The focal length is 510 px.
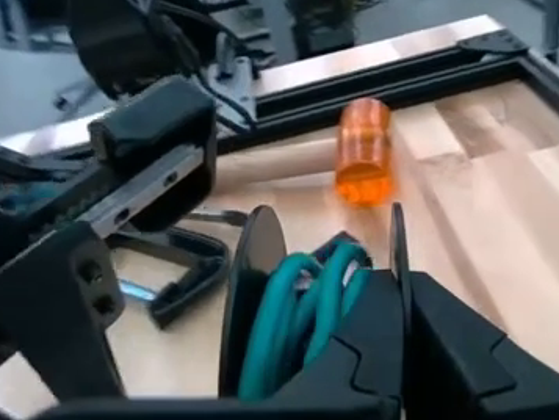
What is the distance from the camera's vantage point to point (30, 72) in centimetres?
340.6

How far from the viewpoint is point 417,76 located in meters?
0.549

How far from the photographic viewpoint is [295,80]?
0.629 metres

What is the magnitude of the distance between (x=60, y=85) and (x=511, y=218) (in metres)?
3.177

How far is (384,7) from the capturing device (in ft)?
10.040

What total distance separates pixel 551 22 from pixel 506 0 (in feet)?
3.383

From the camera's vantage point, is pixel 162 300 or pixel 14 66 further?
pixel 14 66

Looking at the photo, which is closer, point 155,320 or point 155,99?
point 155,99

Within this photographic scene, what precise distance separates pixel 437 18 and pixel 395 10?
0.325 meters

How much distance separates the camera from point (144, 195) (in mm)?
167

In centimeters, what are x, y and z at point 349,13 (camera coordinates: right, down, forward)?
(36.4, -100.4, 256.1)

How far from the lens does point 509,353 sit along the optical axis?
0.212ft

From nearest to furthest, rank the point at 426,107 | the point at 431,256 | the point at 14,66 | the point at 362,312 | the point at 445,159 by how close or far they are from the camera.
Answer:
the point at 362,312 → the point at 431,256 → the point at 445,159 → the point at 426,107 → the point at 14,66

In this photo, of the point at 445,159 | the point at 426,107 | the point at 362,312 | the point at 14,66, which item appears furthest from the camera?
the point at 14,66

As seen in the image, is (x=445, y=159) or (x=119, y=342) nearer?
(x=119, y=342)

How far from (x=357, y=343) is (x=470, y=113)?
46.2 centimetres

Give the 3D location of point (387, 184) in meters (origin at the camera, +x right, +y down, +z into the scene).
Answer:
(0.089, -0.021, 0.406)

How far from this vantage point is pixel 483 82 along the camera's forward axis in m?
0.511

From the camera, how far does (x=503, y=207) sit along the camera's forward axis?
14.53 inches

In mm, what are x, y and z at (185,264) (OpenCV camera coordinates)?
(-72, 43, 414)

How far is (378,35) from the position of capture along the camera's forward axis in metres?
2.745

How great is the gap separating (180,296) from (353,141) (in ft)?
0.587
